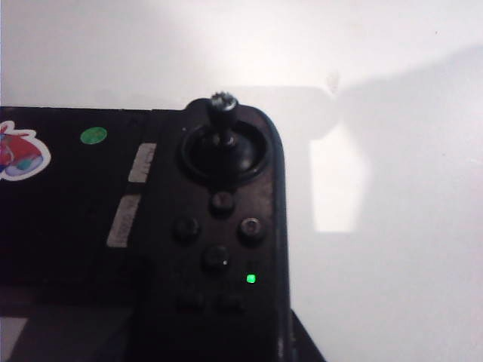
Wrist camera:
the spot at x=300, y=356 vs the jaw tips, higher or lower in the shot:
lower
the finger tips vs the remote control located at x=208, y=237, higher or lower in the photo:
lower
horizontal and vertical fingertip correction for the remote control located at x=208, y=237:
1 mm to the left and 24 mm up
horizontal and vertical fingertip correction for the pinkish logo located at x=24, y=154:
73 mm to the left and 24 mm up
